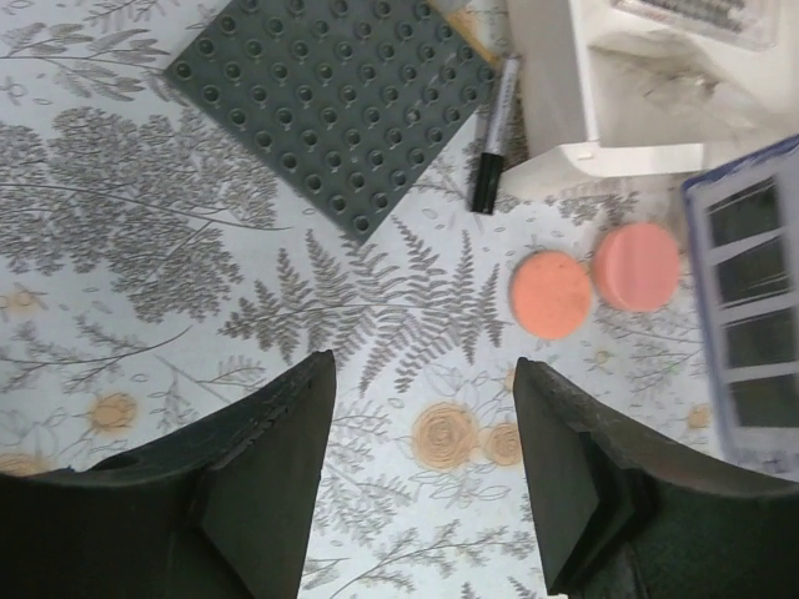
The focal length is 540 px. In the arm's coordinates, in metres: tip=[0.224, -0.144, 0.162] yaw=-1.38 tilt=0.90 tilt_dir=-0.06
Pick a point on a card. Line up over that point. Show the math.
Card: at (785, 293)
Where the gripper would land: (340, 336)
Gap right in the image: about 0.178 m
Gap up in the image: about 0.024 m
Image right, in the arm's axes = (cos(yaw), sin(yaw)) = (cos(-1.38), sin(-1.38)) = (0.190, -0.982)
Image up, in the arm's axes = (-sin(yaw), cos(yaw)) = (0.982, 0.190)
Move = gap right * image right + gap up * image up = 0.178 * (0.190, -0.982) + 0.024 * (0.982, 0.190) = (0.057, -0.170) m
New position = tip + move = (0.224, -0.144) + (0.057, -0.170) = (0.281, -0.314) m
Distance to move = sqrt(0.057^2 + (-0.170)^2) = 0.179 m
Lined up to begin with (within 0.02 m)? 0.179 >= 0.02, so no
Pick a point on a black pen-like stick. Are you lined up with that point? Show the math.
Black pen-like stick: at (492, 137)
Where the gripper would land: (340, 336)
Gap right in the image: about 0.080 m
Gap up in the image: about 0.110 m
Image right, in the arm's axes = (cos(yaw), sin(yaw)) = (cos(-1.38), sin(-1.38)) = (0.190, -0.982)
Image up, in the arm's axes = (-sin(yaw), cos(yaw)) = (0.982, 0.190)
Move = gap right * image right + gap up * image up = 0.080 * (0.190, -0.982) + 0.110 * (0.982, 0.190) = (0.123, -0.058) m
New position = tip + move = (0.224, -0.144) + (0.123, -0.058) = (0.347, -0.202) m
Distance to move = sqrt(0.123^2 + (-0.058)^2) = 0.136 m
Lined up (within 0.02 m)? 0.136 >= 0.02, so no
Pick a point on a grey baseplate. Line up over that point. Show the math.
Grey baseplate: at (330, 94)
Where the gripper would land: (340, 336)
Gap right in the image: about -0.008 m
Gap up in the image: about 0.127 m
Image right, in the arm's axes = (cos(yaw), sin(yaw)) = (cos(-1.38), sin(-1.38)) = (0.190, -0.982)
Image up, in the arm's axes = (-sin(yaw), cos(yaw)) = (0.982, 0.190)
Move = gap right * image right + gap up * image up = -0.008 * (0.190, -0.982) + 0.127 * (0.982, 0.190) = (0.123, 0.032) m
New position = tip + move = (0.224, -0.144) + (0.123, 0.032) = (0.347, -0.112) m
Distance to move = sqrt(0.123^2 + 0.032^2) = 0.127 m
Lined up to begin with (within 0.02 m)? 0.127 >= 0.02, so no
